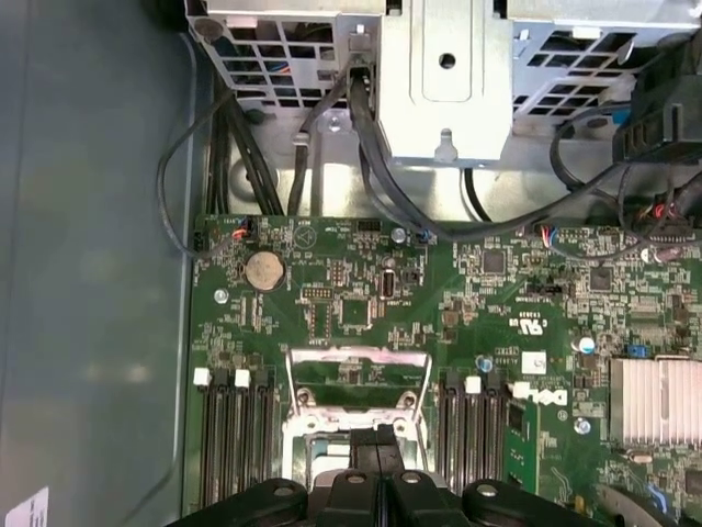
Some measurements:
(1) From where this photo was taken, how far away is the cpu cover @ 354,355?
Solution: Maybe 9.1 in.
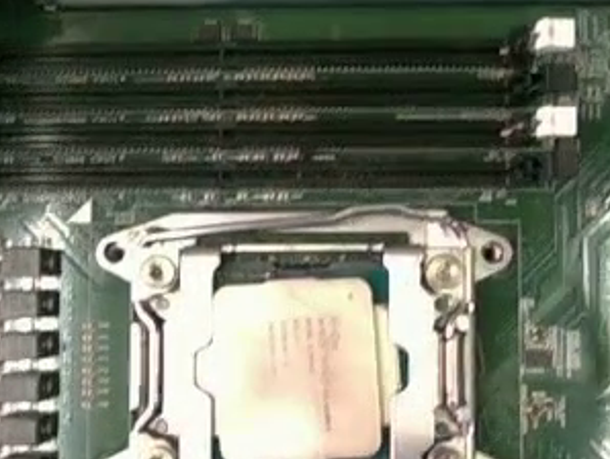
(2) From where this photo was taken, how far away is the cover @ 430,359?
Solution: Maybe 7.6 in.
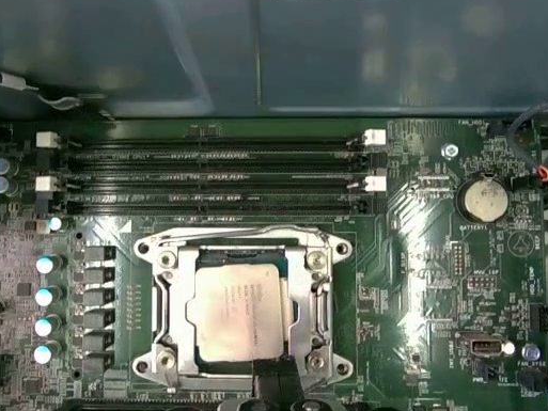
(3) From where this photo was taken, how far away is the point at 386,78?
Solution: Maybe 6.4 in.
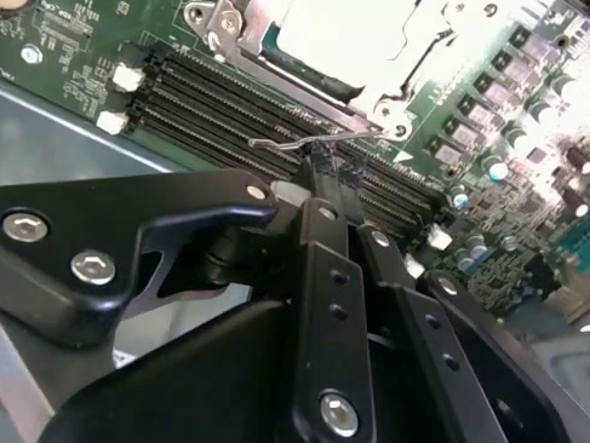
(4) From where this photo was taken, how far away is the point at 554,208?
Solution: Maybe 8.8 in.
